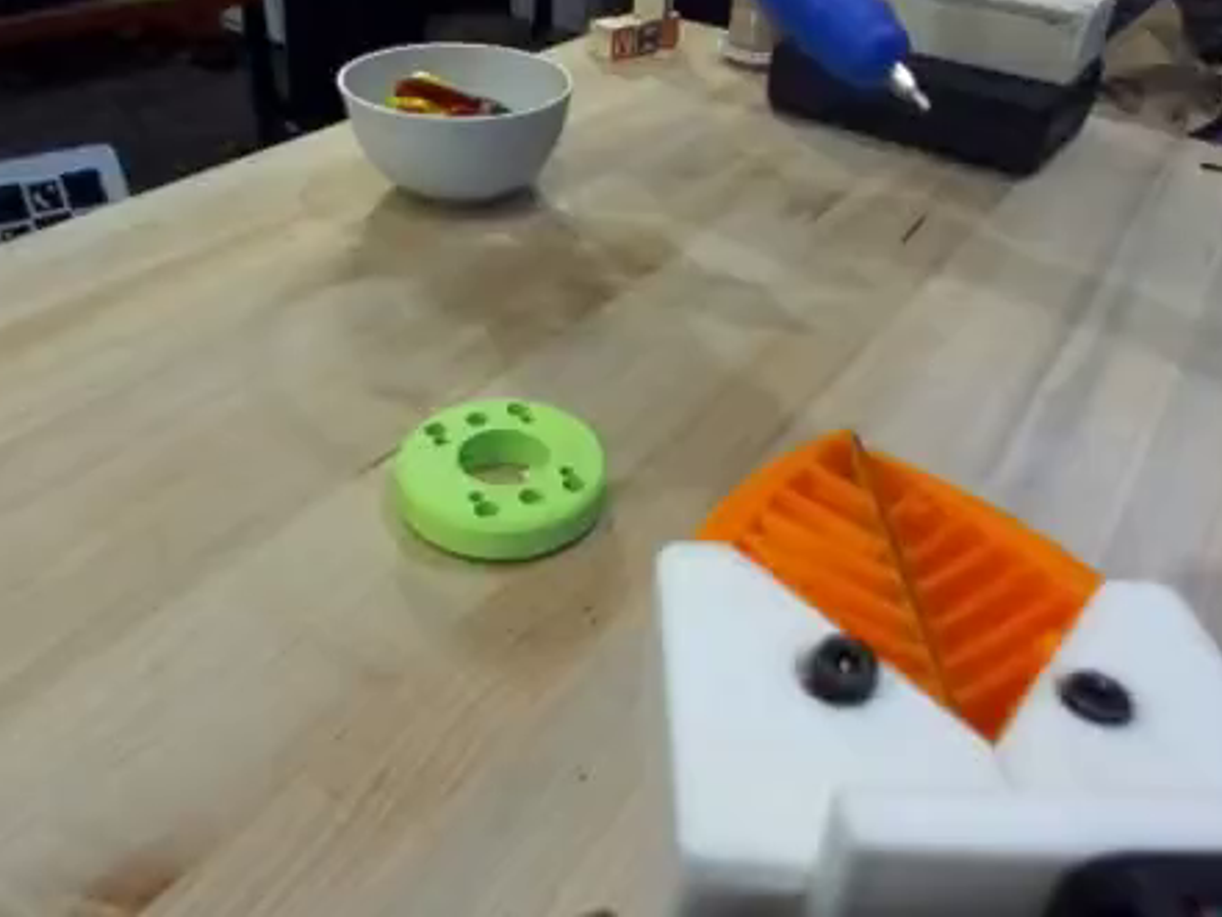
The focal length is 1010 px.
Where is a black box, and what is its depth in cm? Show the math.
Pixel: (951, 92)
Endpoints: (767, 103), (1085, 120)
Size in pixels = √((1085 − 767)² + (120 − 103)²) = 318 px
True size ≈ 25.4 cm
Depth = focal length × true size ÷ size in pixels = 1010 × 25.4 ÷ 318 = 80.7 cm
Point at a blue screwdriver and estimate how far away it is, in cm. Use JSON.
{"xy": [818, 9], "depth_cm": 51.0}
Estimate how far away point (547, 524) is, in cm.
39.7
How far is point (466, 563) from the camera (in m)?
0.402
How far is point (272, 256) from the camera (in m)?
0.601
